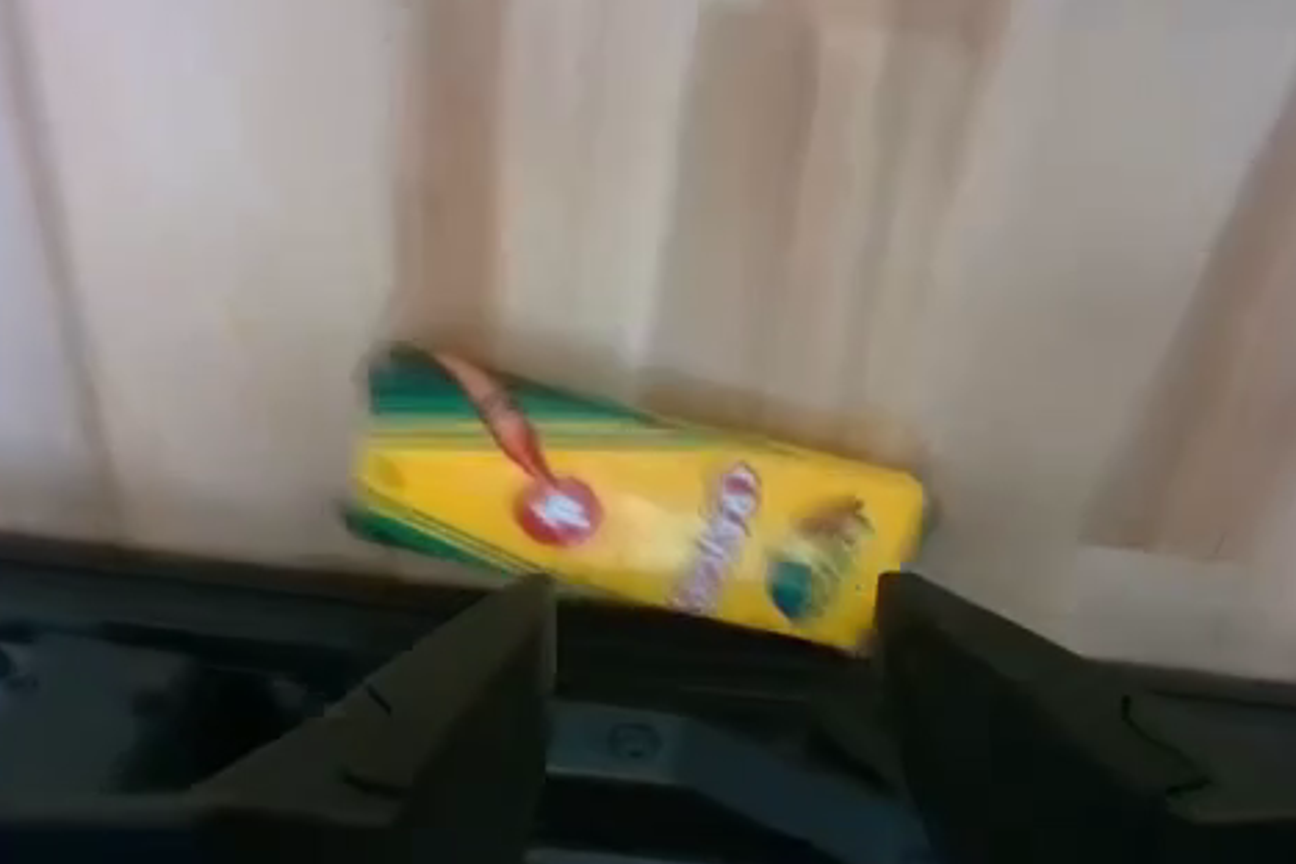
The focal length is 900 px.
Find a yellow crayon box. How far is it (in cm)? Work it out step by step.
Location: (735, 527)
Edge pixels: (365, 435), (892, 567)
Size in the image = √((892 - 365)² + (567 - 435)²) = 543 px
Physical size ≈ 9.6 cm
Distance = focal length · physical size / size in the image = 900 · 9.6 / 543 = 15.9 cm
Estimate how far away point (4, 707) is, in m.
0.139
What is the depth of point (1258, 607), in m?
0.183
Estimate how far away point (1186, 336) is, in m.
0.151
